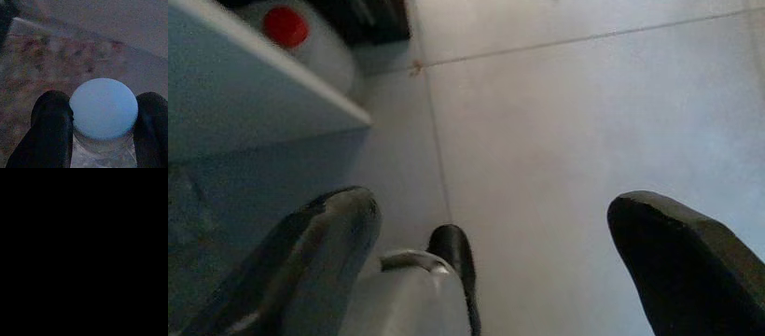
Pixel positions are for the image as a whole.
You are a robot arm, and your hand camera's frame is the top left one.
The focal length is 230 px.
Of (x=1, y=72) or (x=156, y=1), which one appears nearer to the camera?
(x=156, y=1)

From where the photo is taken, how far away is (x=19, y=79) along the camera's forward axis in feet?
2.205

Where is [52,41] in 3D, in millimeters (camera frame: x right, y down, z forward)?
(-92, -124, 675)

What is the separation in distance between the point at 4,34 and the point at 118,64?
1.120 ft

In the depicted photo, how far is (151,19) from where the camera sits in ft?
1.490

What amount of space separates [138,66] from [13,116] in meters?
0.385

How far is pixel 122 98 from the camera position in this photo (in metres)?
0.091

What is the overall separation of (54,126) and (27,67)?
0.625 meters

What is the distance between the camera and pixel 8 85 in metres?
0.672

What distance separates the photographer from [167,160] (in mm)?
61

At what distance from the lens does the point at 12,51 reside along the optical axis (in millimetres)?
681

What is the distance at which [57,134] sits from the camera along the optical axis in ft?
0.225

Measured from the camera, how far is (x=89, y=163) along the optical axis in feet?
0.353

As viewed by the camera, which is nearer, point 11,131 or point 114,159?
point 114,159

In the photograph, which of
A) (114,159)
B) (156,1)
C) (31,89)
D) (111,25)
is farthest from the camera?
(31,89)

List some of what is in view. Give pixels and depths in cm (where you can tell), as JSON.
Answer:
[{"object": "clear bottle", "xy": [102, 166]}, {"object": "pale blue cap", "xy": [104, 108], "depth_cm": 8.9}]

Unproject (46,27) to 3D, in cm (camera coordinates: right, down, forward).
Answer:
(-10.9, -16.6, 68.0)
